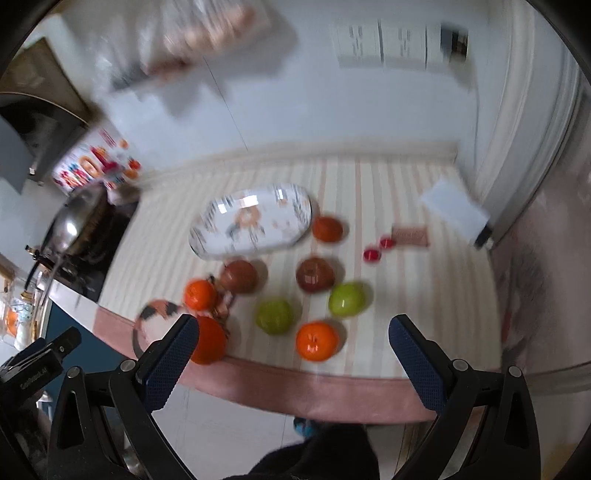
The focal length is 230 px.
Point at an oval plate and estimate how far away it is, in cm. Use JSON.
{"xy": [269, 217], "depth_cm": 48.3}
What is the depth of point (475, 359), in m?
0.256
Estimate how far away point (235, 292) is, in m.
0.388
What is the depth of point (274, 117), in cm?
46.7
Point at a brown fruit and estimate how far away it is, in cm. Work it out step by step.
Position in the image: (314, 274)
Edge pixels: (296, 279), (333, 270)
Span in the image = sqrt((333 - 296)^2 + (279 - 270)^2) = 38 px
Actual span ≈ 6.0 cm
Distance = focal length * actual span / span in the image = 230 * 6.0 / 38 = 36.3 cm
